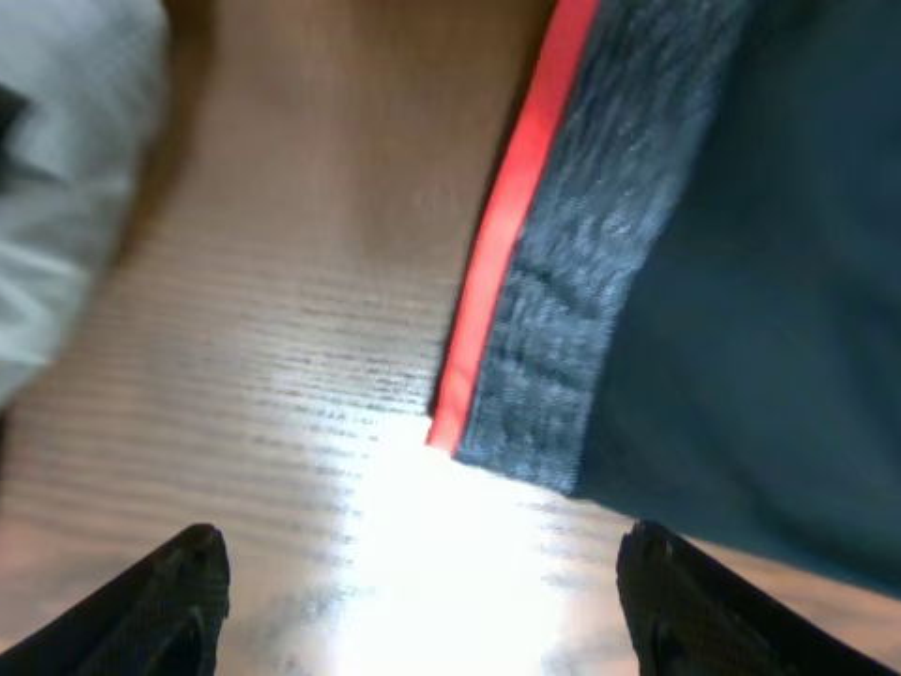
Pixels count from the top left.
Q1. How far past the fingertips, in the pointing direction, is the dark fabric at (659,44)?
Options: 3 inches | 4 inches
A1. 4 inches

Q2. Looking down from my wrist, is the dark fabric at (659,44) off to my left?
Options: No | Yes
A2. No

Q3. Is it an upward or downward move in the gripper's image to point at the dark fabric at (659,44)?
Options: down | up
A3. up

